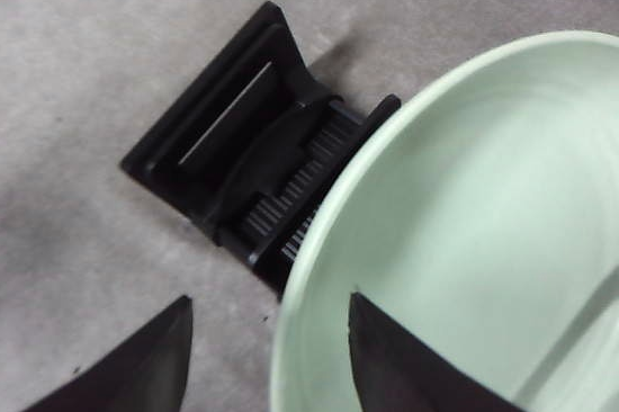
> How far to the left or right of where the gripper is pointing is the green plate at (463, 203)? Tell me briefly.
Just about 2.7 in to the right.
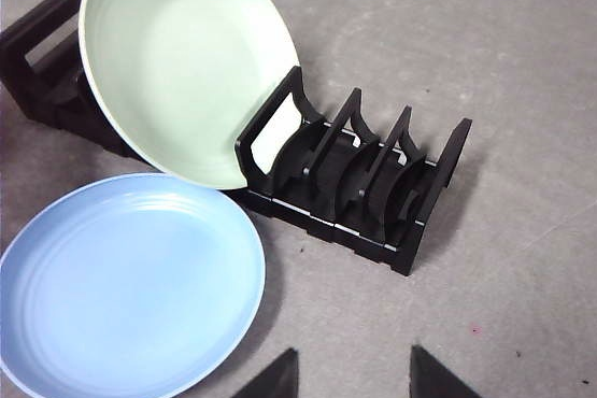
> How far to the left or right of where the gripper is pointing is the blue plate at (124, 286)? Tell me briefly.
Just about 7.1 in to the left.
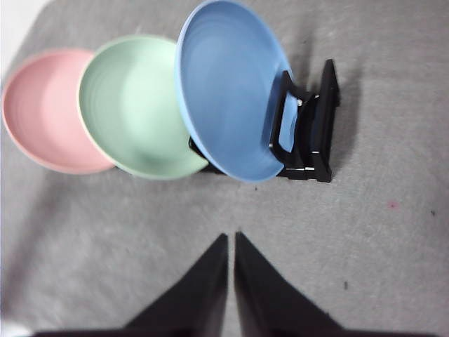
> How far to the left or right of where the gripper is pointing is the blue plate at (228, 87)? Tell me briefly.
Just about 0.1 in to the left.
